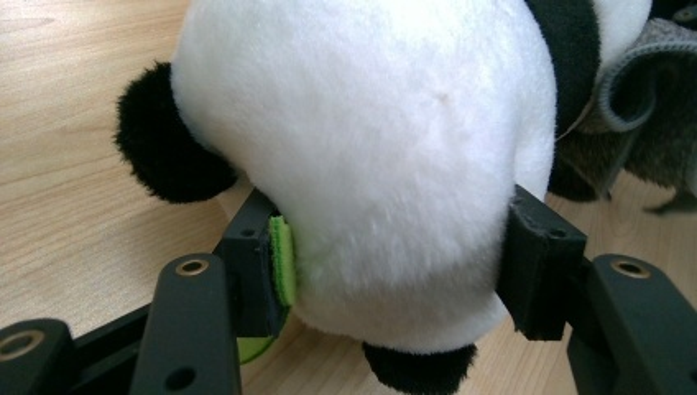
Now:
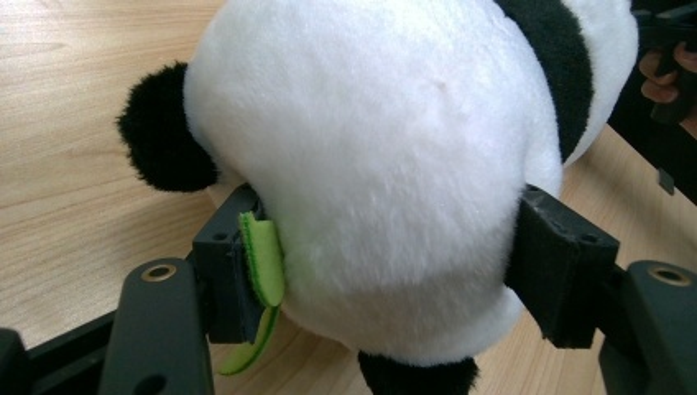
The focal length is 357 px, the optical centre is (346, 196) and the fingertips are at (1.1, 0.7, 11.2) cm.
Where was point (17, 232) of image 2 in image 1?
[15, 209]
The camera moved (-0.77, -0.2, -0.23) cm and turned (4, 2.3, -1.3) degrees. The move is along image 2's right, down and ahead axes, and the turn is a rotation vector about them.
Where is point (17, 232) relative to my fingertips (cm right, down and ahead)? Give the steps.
Match in image 1: (15, 209)
Lens distortion: small
Without the rotation = (15, 209) rotated by (-4, -2.3, 1.3) degrees = (-15, 227)
Parallax in x = -15 - 17 = -32 px
Pixels from centre = -15 - 346 = -361 px
Depth = (focal length * move right - pixels from centre * move ahead) / parallax = (357 * (-0.77) - (-361) * (-0.23)) / (-32) = (-274.89 - 83.03) / (-32) = -357.92 / (-32) = 11.2 cm
Right of the camera = (x - centre x) * depth / focal length = (17 - 346) * 11.2 / 357 = -10.3 cm
Down from the camera = (y - centre y) * depth / focal length = (232 - 196) * 11.2 / 357 = 1.1 cm
Offset = (right, down, depth) - fingertips = (-10.3, 1.1, 11.2) - (1.1, 0.7, 11.2) = (-11.4, 0.4, 0.0) cm
Between the fingers? no
